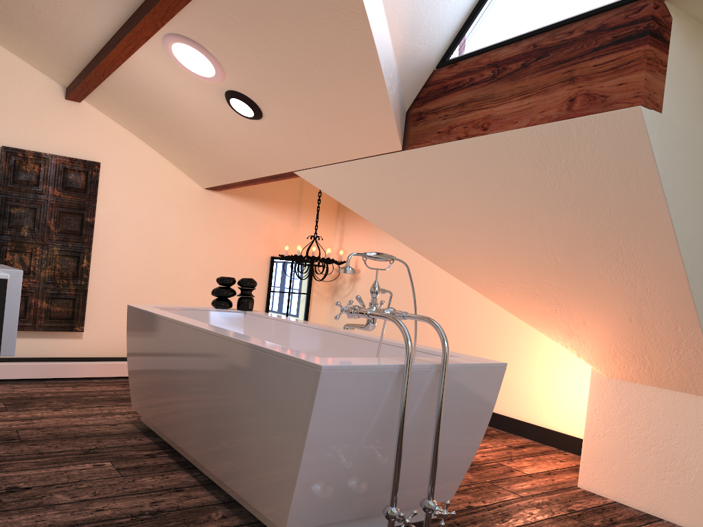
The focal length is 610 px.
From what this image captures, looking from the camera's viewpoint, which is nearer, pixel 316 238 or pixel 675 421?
pixel 675 421

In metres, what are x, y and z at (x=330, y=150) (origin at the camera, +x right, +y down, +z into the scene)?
(-0.12, -0.76, 3.35)

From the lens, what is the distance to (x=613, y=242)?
2364 mm

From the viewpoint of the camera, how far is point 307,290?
225 inches

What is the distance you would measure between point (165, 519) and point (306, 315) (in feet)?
11.7

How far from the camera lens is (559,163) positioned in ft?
7.67

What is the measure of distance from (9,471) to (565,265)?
8.16ft

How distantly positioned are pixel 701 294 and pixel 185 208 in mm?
3880

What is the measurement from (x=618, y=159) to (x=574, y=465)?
187 cm

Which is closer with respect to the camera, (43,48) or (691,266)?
(691,266)

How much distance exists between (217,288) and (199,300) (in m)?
1.47

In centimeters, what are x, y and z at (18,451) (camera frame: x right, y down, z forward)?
(-152, 74, 277)

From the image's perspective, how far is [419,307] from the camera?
4.78m

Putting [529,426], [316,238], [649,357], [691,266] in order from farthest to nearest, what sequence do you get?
[316,238], [529,426], [649,357], [691,266]

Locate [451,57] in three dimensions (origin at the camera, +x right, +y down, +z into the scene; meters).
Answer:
(0.45, -1.05, 2.77)

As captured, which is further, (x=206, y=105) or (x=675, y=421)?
(x=206, y=105)

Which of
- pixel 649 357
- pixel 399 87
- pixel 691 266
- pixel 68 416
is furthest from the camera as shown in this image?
pixel 68 416

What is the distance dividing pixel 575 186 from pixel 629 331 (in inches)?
27.4

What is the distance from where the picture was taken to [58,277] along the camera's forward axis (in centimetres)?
444

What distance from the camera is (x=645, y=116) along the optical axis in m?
2.00

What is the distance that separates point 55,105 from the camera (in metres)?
4.43

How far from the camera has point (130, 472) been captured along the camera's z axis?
8.60 feet

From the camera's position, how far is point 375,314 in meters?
2.04
